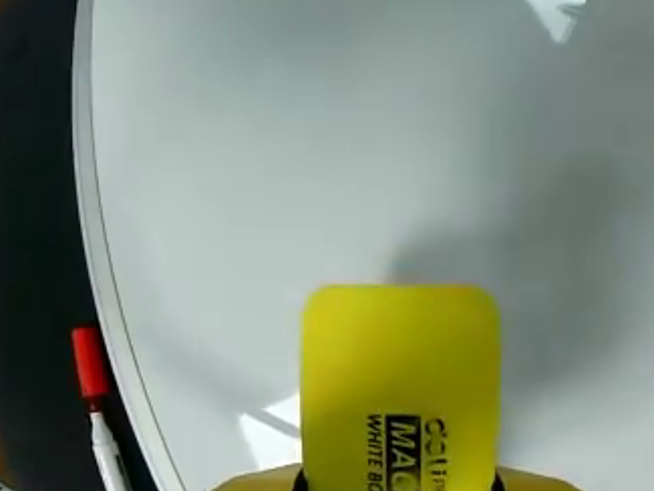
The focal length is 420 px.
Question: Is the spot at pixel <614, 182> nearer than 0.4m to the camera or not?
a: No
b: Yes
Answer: b

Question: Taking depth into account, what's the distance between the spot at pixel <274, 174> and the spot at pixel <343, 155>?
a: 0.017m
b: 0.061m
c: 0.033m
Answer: c

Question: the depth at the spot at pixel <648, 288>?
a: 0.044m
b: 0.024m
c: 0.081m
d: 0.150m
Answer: d

